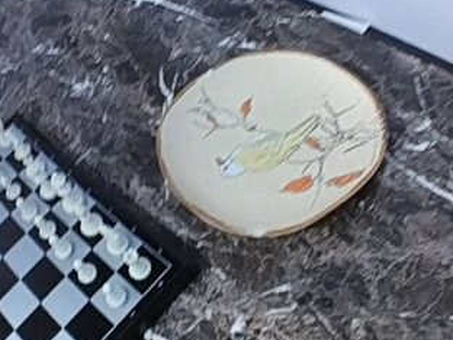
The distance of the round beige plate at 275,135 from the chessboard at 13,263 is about 26 cm.
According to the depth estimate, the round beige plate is 45 cm from the camera.
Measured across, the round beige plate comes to 20 cm.
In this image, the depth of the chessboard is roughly 37 cm.
